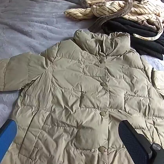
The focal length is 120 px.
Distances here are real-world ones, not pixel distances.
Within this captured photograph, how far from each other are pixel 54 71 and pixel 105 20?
1.136 feet

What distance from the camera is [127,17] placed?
0.505 m

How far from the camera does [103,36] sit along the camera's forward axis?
448mm

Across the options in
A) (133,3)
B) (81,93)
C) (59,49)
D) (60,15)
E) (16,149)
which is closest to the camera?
(16,149)

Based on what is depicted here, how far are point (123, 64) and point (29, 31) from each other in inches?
18.72

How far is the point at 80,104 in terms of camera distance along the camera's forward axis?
336mm

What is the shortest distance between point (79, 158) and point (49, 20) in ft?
2.205

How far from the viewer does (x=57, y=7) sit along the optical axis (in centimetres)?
73.2

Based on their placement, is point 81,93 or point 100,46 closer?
point 81,93

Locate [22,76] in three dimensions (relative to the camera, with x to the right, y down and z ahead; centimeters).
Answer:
(-19.3, -1.9, 35.8)

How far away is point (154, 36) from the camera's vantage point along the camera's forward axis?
50.5 cm

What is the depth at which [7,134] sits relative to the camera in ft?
0.273

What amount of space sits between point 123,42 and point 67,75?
256 mm

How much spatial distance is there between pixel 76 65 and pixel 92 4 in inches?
20.95

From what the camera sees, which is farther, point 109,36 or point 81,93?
point 109,36

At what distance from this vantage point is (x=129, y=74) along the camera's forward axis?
1.265 ft

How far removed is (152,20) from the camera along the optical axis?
0.520 m

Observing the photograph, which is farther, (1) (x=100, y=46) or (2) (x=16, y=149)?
(1) (x=100, y=46)

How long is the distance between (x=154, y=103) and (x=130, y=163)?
0.210 metres

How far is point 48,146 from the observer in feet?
0.861

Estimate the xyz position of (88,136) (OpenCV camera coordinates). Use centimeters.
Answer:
(1.9, 13.2, 27.7)

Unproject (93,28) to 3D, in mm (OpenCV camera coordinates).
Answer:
(62, -264, 554)

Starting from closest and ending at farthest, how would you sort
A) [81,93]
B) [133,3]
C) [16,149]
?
1. [16,149]
2. [81,93]
3. [133,3]
